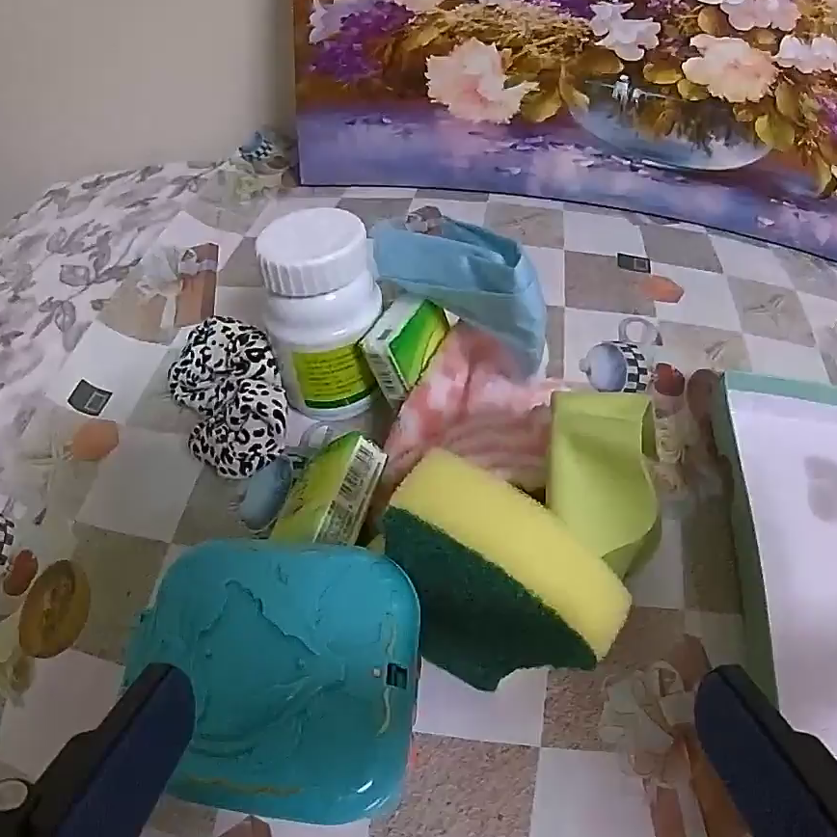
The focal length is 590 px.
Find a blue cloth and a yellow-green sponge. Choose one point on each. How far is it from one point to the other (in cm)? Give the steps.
Blue cloth: at (478, 274), depth ≈ 23.4 cm
Yellow-green sponge: at (510, 592), depth ≈ 16.2 cm
Offset across the image ≈ 11.9 cm
Depth offset = 23.4 − 16.2 = 7.2 cm
Straight-line distance = √(offset across the image² + depth offset²) = √(11.9² + 7.2²) = 13.9 cm
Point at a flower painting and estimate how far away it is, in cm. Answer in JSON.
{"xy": [735, 35], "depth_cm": 31.2}
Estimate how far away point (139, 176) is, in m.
0.52
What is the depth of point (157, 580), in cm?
26.3
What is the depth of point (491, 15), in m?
0.34
